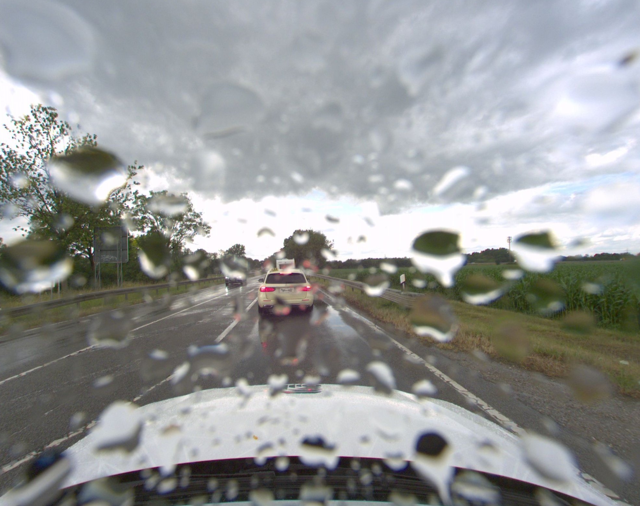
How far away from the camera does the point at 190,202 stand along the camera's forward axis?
36.8m

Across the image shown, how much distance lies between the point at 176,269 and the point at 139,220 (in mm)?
31450

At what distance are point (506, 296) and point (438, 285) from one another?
6.73 metres

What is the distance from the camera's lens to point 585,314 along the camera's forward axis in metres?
11.9

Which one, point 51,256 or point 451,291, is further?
point 51,256

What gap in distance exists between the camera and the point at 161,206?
32.4 meters

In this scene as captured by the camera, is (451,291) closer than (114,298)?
No

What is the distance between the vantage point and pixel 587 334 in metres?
8.85

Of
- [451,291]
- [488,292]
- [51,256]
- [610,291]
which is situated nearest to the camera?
[610,291]

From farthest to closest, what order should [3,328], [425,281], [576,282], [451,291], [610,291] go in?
1. [425,281]
2. [451,291]
3. [576,282]
4. [610,291]
5. [3,328]

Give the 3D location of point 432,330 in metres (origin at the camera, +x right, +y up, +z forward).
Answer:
(2.30, -1.61, 6.78)

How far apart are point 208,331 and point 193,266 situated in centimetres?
6448

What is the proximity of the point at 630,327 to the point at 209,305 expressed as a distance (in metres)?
14.0

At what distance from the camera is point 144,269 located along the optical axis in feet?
188

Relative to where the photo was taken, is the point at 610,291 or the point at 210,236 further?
the point at 210,236

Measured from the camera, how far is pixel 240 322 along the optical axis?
8573mm

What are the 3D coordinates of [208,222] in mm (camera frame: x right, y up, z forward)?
(-13424, 3626, 36383)

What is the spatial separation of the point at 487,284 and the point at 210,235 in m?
32.0

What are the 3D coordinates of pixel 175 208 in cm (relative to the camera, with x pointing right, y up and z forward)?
(-1761, 525, 3651)

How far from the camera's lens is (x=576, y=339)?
8.34 m

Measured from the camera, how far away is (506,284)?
51.6 ft

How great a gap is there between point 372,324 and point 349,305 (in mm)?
3718

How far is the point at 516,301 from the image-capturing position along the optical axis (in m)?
15.5
